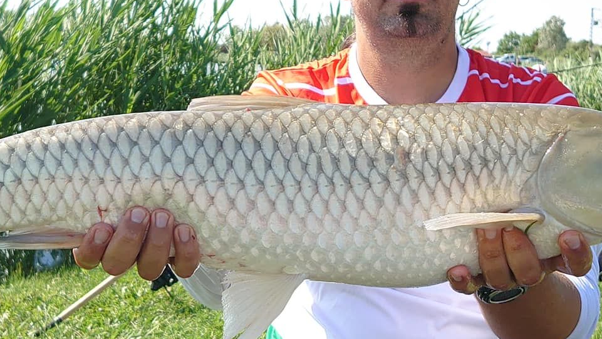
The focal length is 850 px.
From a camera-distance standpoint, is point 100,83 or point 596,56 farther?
point 596,56

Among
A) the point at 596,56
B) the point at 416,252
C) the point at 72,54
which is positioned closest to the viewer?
the point at 416,252

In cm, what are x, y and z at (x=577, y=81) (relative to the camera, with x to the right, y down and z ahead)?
(417, -135, 1330)

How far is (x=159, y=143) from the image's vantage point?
155 cm

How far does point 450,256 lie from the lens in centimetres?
155

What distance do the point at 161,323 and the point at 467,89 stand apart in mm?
2650

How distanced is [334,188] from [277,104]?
21 centimetres

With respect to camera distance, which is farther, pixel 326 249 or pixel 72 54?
pixel 72 54

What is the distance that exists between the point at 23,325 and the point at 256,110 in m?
3.05

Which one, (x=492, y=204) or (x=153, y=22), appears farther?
(x=153, y=22)

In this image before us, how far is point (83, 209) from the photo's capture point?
157 centimetres

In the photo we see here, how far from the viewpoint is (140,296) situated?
4.68 meters

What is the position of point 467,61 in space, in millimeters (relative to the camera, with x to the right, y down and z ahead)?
(403, -266, 2119)

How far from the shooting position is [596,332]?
13.3ft

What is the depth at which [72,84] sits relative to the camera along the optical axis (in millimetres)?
6601

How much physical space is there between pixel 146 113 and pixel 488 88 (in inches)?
34.7

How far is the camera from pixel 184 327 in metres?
4.17

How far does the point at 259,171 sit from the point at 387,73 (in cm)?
62

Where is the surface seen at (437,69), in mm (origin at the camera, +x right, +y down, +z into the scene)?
(325, -242, 2074)

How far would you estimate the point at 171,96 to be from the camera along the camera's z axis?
7.40 metres

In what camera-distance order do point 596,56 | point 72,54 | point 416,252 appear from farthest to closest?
point 596,56, point 72,54, point 416,252

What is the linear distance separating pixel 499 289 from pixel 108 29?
18.7 feet

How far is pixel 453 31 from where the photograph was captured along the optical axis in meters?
2.12
